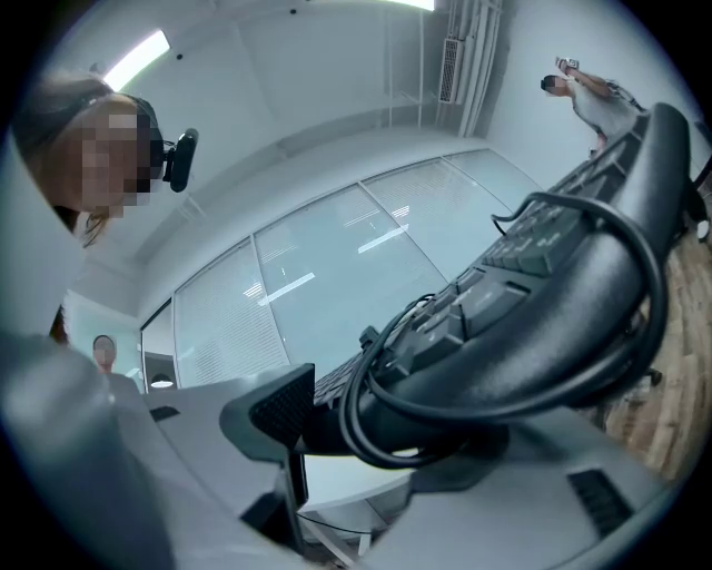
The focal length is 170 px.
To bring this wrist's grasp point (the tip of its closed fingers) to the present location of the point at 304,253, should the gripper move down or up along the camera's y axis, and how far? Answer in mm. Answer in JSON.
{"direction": "up", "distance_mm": 137}

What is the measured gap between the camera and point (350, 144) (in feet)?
1.974

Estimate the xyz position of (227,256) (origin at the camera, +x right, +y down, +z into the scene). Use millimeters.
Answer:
(-419, -88, 447)

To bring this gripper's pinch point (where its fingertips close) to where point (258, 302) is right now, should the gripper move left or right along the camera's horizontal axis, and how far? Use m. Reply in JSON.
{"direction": "left", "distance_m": 0.254}

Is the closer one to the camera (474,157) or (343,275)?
(343,275)

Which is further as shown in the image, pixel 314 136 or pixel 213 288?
pixel 314 136

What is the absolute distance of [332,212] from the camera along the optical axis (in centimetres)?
48.0

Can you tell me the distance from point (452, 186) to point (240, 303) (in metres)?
0.766

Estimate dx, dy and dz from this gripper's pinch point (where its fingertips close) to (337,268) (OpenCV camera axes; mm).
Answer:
(-49, -92, 308)

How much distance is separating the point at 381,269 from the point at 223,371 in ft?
1.588

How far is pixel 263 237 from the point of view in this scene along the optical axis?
18.16 inches

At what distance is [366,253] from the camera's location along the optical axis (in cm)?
42.5

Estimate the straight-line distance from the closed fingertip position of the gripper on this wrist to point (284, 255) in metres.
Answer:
0.410

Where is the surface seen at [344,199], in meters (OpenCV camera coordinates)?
(-0.050, -0.267, 0.495)

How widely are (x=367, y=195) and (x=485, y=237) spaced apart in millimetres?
386

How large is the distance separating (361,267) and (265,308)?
0.262 metres

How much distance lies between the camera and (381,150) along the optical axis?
578 millimetres

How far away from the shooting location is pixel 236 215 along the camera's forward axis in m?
0.498

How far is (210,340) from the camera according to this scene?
1.181 feet

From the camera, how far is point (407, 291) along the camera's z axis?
383 mm

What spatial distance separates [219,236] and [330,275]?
44.5 cm

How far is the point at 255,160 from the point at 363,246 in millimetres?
645

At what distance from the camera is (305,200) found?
0.498 metres

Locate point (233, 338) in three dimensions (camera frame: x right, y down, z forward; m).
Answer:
(-0.328, 0.141, 0.362)
